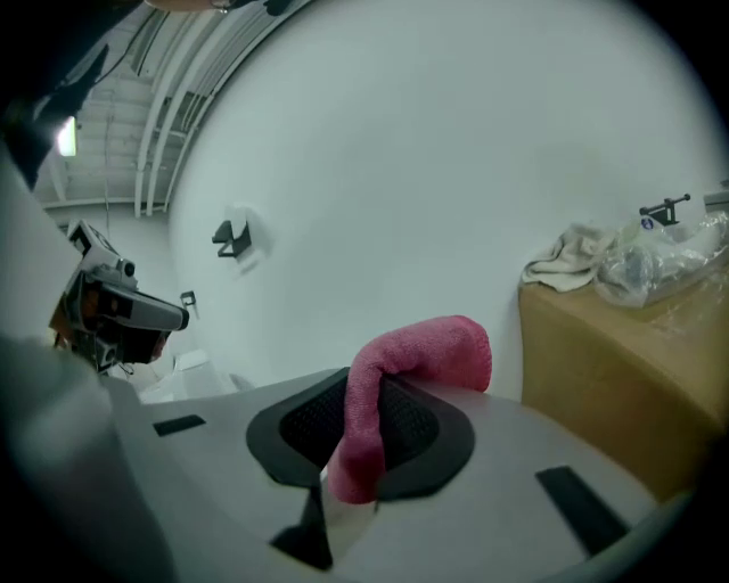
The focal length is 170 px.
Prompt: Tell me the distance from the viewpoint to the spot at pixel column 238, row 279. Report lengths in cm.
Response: Approximately 62.8cm

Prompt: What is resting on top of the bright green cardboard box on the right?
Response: The box is brown rather than bright green, and a light-coloured cloth and items in clear plastic wrapping rest on it.

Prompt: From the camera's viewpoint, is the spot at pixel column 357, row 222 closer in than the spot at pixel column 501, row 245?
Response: Nope

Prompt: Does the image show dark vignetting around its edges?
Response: Yes, the corners and edges of the image are dark, leaving a rounded field of view.

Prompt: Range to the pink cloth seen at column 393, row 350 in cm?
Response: Approximately 9.0cm

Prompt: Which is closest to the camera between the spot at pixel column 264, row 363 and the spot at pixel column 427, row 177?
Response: The spot at pixel column 427, row 177

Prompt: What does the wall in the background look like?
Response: The wall is plain and white or pale grey, with a few small dark fixtures visible towards the left.

